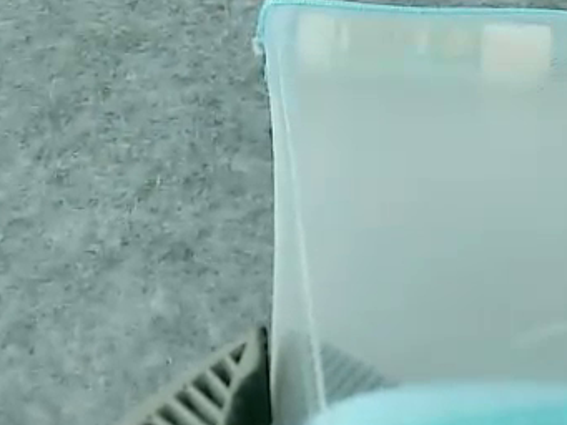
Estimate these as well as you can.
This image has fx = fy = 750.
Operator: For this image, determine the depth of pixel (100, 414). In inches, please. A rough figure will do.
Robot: approx. 8 in
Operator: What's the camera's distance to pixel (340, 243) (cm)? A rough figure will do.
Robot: approx. 21 cm
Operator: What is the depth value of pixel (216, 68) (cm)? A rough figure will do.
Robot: approx. 27 cm
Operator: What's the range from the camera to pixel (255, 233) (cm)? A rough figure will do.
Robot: approx. 23 cm
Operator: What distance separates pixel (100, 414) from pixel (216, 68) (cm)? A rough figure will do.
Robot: approx. 13 cm
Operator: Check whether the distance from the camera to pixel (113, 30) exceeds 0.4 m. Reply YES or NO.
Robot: NO
